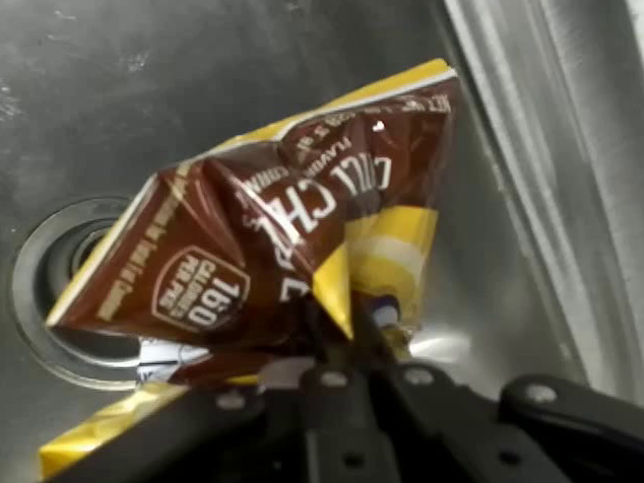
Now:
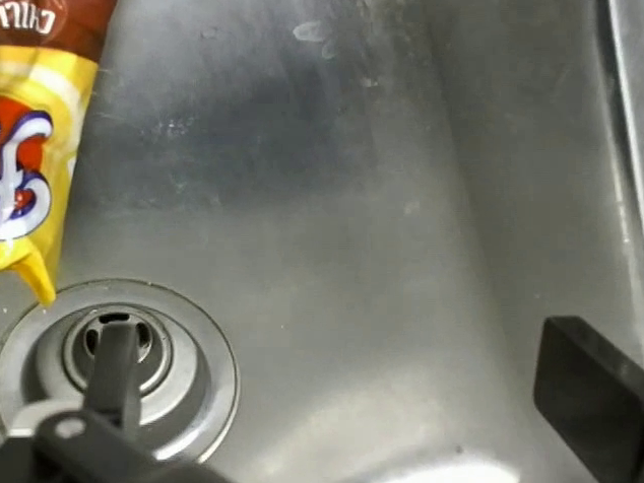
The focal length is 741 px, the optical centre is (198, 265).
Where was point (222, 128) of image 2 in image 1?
[174, 58]
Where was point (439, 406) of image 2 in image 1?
hidden
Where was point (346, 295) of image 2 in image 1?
hidden
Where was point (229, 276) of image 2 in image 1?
hidden
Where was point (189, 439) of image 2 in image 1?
hidden
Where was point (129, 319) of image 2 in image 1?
hidden
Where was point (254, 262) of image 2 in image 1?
hidden
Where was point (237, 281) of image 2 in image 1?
hidden
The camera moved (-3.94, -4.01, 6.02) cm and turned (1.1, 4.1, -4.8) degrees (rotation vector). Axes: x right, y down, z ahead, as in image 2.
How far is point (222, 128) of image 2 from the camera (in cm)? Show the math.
Match in image 1: (174, 58)
Lens distortion: small
Without the rotation = (174, 58) rotated by (-1.1, -4.1, 4.8) degrees = (138, 69)
Shift in x = 138 - 222 = -84 px
Pixels from centre = 138 - 198 = -60 px
Depth = (focal length * move right - pixels from centre * move ahead) / shift = (741 * (-3.94) - (-60) * 6.02) / (-84) = (-2919.54 - (-361.2)) / (-84) = -2558.34 / (-84) = 30.5 cm
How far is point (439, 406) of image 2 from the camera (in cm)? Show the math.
Match in image 1: hidden, so can't triangulate
Estimated depth ~ 35.4 cm
